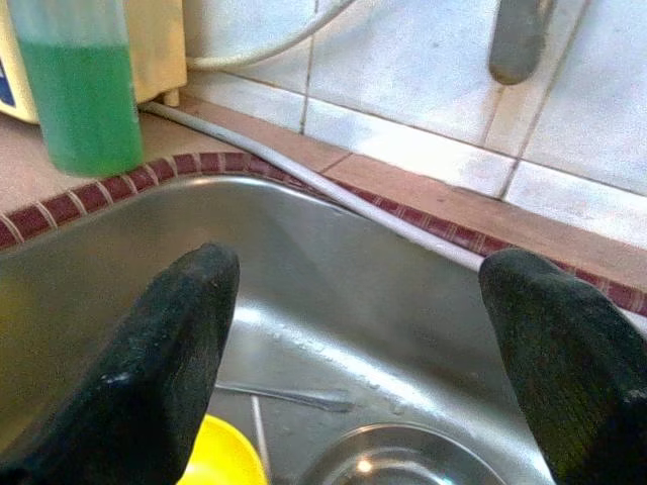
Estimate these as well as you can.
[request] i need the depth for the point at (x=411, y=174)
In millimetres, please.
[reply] 344 millimetres
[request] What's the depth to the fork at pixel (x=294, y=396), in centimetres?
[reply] 33.1 centimetres
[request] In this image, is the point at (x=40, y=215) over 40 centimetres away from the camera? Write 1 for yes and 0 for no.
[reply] 0
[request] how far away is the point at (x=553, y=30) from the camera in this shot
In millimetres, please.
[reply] 264 millimetres
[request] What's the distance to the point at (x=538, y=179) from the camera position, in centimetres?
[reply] 30.7 centimetres
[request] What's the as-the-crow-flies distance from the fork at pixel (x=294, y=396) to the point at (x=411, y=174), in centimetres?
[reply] 20.8 centimetres
